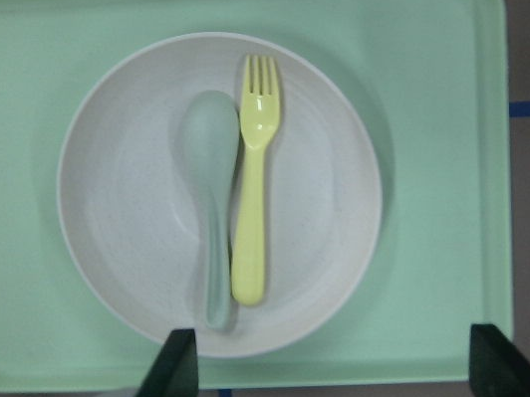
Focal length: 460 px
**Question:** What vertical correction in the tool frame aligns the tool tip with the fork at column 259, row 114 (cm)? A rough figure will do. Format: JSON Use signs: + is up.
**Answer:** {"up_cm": 8}

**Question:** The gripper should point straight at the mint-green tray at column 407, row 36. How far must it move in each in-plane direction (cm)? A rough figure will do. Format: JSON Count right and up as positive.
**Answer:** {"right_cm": 6, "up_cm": 13}

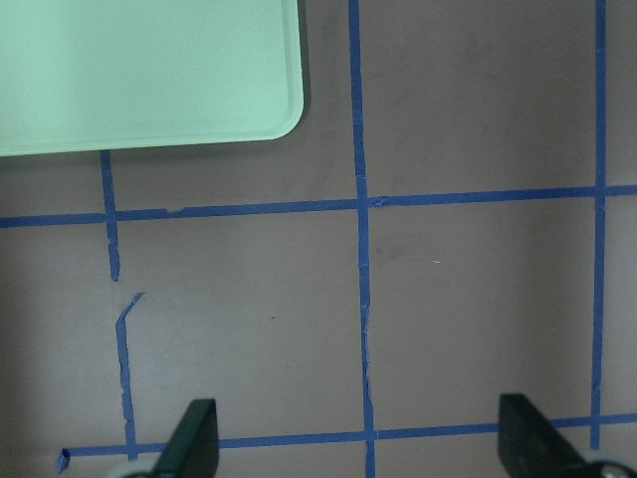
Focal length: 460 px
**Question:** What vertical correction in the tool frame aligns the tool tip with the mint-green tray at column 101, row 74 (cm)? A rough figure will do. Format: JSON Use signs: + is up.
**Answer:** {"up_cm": 18}

